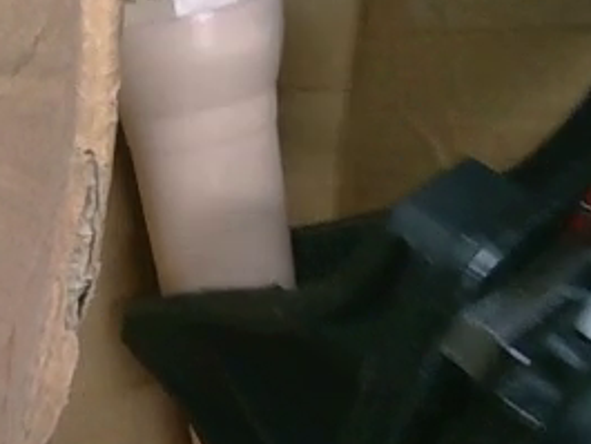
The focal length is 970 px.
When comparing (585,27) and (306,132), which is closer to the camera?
(585,27)

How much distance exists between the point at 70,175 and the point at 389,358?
0.089 metres

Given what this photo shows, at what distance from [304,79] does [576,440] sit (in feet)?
0.468

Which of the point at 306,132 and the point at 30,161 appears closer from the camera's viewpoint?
the point at 30,161

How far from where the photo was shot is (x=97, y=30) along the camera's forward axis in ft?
0.371

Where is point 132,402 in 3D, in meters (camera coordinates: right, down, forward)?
(-0.045, 0.049, 0.260)

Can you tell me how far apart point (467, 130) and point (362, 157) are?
3.5 cm

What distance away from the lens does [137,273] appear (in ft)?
0.848

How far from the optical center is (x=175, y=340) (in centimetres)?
23.9

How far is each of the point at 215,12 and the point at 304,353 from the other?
83 millimetres

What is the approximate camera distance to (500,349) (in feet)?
0.549

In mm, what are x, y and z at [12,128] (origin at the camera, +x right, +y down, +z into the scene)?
(-39, -13, 131)

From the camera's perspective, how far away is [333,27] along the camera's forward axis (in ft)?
0.948

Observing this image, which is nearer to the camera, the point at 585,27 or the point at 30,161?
the point at 30,161

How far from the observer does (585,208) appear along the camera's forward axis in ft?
0.592

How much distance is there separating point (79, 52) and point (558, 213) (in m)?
0.096

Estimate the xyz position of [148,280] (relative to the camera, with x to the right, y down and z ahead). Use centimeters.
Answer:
(-4.0, 1.5, 26.0)

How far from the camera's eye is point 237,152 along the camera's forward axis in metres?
0.244

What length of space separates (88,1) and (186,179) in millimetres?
130

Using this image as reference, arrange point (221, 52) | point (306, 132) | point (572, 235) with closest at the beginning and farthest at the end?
point (572, 235)
point (221, 52)
point (306, 132)

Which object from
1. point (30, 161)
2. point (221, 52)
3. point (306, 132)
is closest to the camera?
point (30, 161)

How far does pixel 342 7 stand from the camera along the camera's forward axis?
11.38 inches

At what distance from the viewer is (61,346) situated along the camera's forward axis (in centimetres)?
11.8
